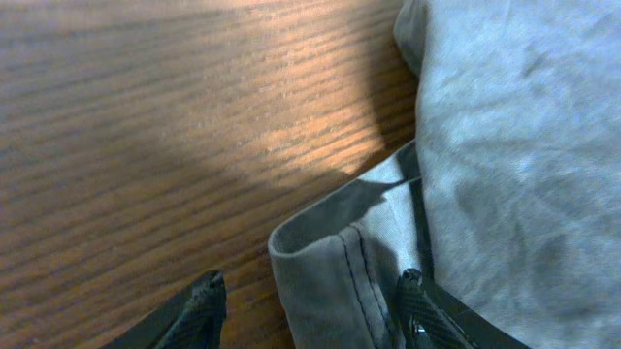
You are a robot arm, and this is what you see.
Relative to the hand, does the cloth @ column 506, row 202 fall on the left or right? Right.
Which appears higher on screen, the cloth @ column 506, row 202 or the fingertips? The cloth @ column 506, row 202.
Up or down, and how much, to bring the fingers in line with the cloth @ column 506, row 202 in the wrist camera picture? Up 2.6 cm.
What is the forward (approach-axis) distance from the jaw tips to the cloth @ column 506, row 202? Around 0.7 cm.
